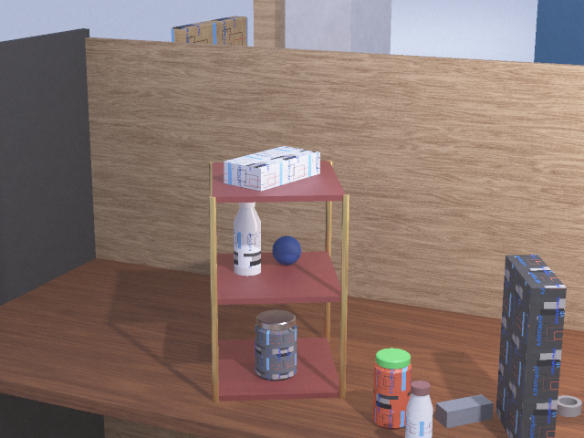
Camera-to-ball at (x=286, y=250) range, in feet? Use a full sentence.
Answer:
Seen from the camera, the ball at (x=286, y=250) lies at a depth of 6.7 ft.
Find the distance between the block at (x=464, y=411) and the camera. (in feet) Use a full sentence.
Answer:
The block at (x=464, y=411) has a depth from the camera of 6.0 ft.
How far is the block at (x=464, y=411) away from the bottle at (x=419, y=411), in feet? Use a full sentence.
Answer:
The direct distance between the block at (x=464, y=411) and the bottle at (x=419, y=411) works out to 0.6 ft.
